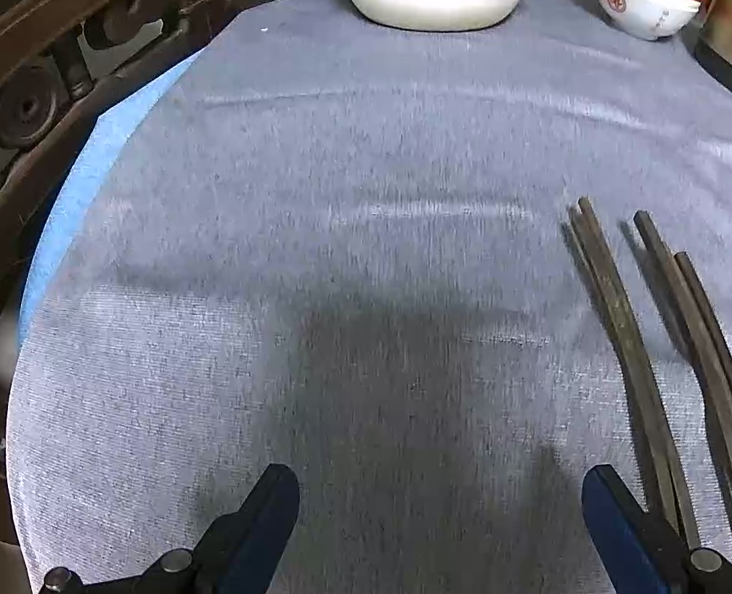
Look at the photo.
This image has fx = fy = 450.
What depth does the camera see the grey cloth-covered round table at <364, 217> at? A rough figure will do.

About 200 mm.

